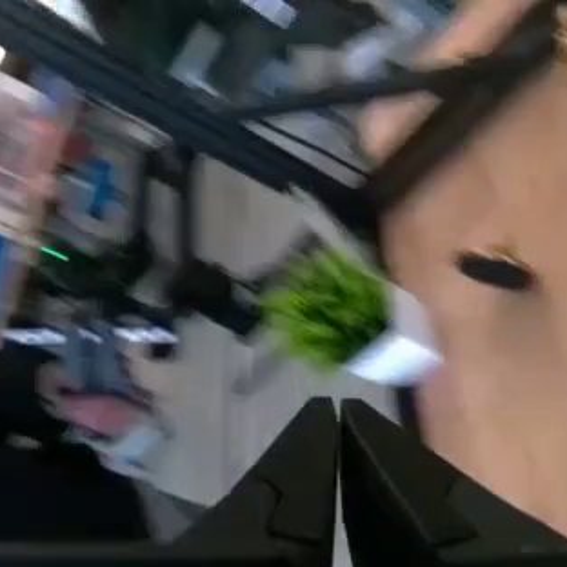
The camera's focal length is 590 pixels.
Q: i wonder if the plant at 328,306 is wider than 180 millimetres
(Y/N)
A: N
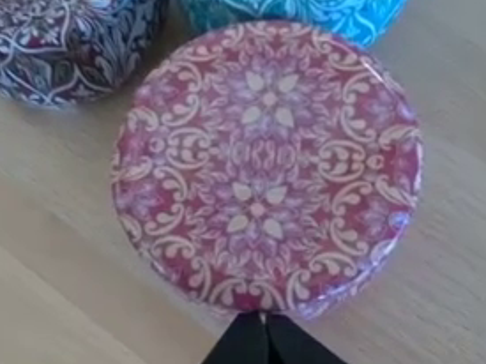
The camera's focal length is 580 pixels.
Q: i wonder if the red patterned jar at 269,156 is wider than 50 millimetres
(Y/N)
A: Y
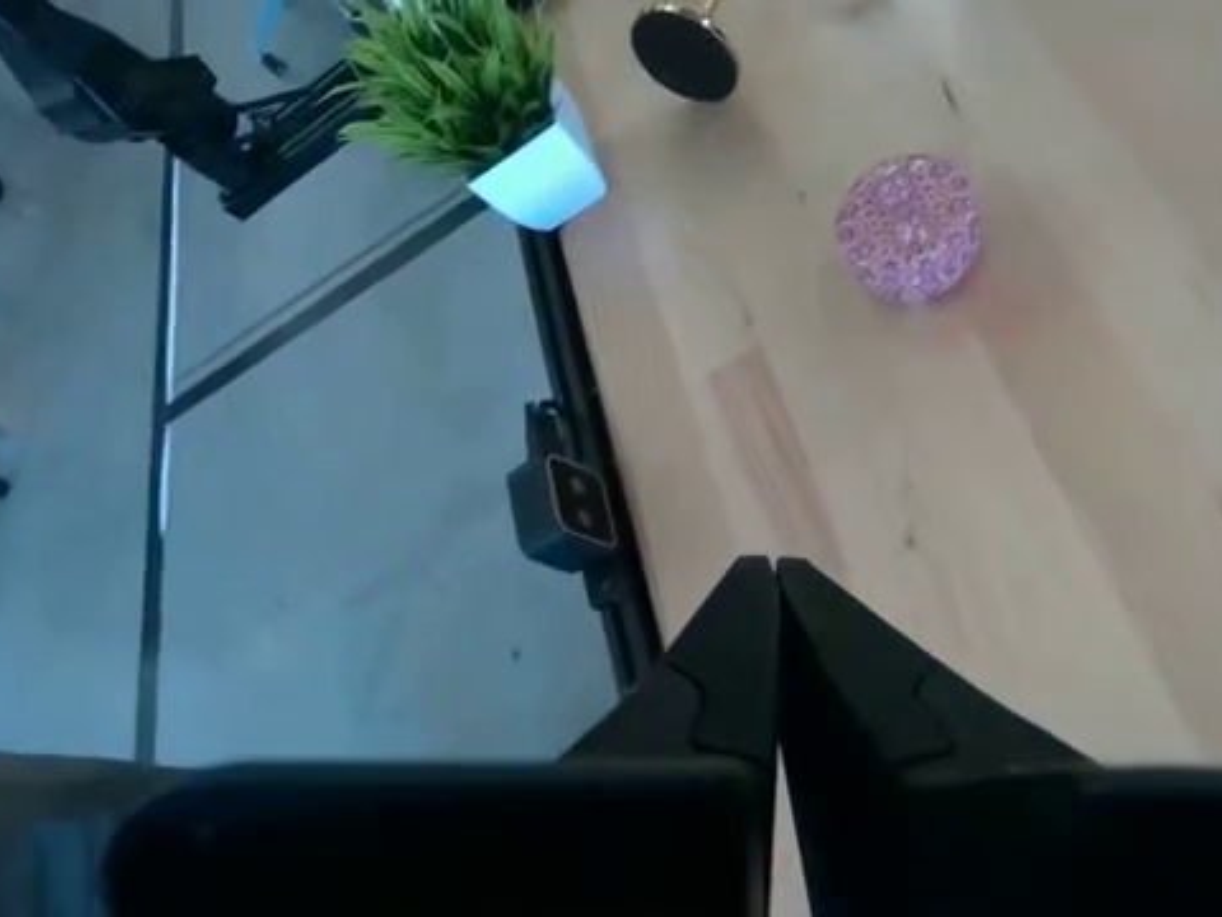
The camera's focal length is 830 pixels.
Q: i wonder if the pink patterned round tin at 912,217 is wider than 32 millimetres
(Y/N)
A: Y
